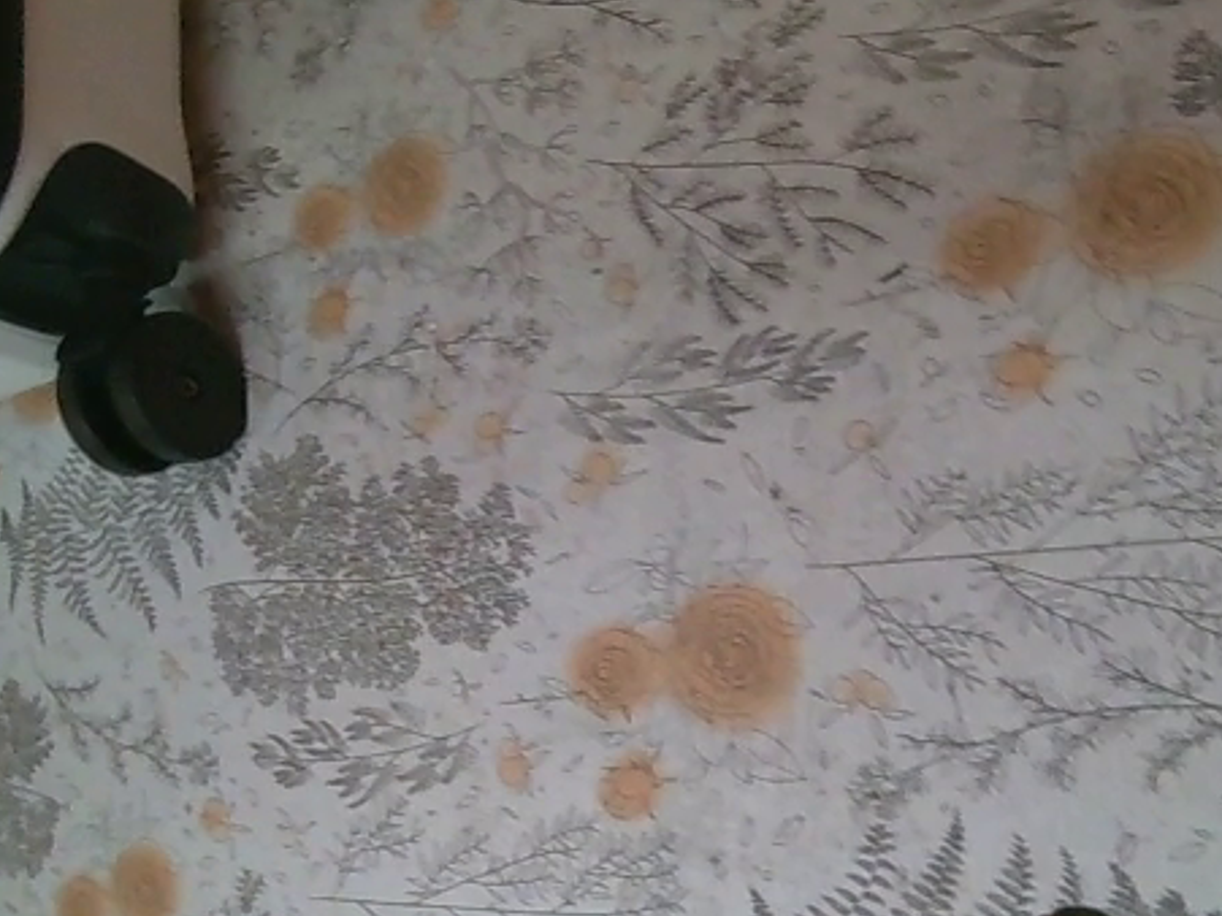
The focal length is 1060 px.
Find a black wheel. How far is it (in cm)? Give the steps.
Pixel: (177, 380)
Opposite edges: (176, 313), (176, 462)
Apparent span = 462 - 313 = 149 px
Actual span ≈ 5.7 cm
Distance = focal length · actual span / apparent span = 1060 · 5.7 / 149 = 40.6 cm
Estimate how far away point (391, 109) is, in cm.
40.2
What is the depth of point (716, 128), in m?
0.34
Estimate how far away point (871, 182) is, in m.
0.32
